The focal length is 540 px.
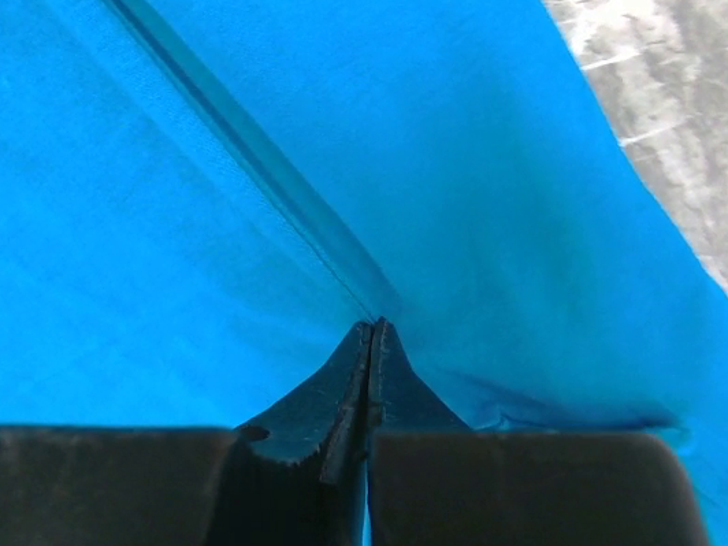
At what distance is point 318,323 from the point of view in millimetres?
164

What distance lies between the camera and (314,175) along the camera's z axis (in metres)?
0.143

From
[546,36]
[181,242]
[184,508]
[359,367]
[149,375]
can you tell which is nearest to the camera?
[184,508]

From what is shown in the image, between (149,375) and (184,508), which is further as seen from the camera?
(149,375)

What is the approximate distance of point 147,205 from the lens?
5.67 inches

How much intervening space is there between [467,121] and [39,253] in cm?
12.0

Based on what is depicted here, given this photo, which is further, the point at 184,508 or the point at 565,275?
the point at 565,275

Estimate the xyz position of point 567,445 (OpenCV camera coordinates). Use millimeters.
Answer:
(13, 11, 33)

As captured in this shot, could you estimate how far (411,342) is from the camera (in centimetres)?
16.7

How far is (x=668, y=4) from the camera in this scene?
0.423ft

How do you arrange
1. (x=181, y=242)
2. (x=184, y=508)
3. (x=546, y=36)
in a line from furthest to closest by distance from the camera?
1. (x=181, y=242)
2. (x=546, y=36)
3. (x=184, y=508)

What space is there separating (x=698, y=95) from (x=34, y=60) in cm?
16.7

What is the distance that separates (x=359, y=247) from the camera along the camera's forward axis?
0.154 m

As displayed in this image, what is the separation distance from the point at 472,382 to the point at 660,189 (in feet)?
0.270

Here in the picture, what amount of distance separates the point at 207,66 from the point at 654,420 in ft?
0.595

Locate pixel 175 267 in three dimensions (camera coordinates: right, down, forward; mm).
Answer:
(-52, -2, 153)

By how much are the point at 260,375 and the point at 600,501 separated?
151 mm

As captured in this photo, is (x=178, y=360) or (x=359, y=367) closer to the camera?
(x=359, y=367)

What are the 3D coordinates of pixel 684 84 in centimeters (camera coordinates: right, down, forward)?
(8.6, -5.1, 13.9)

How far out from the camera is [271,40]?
0.413 feet

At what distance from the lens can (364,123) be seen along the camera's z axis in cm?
13.7

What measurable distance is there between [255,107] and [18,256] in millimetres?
77

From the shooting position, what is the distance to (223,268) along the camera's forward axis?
6.06 inches
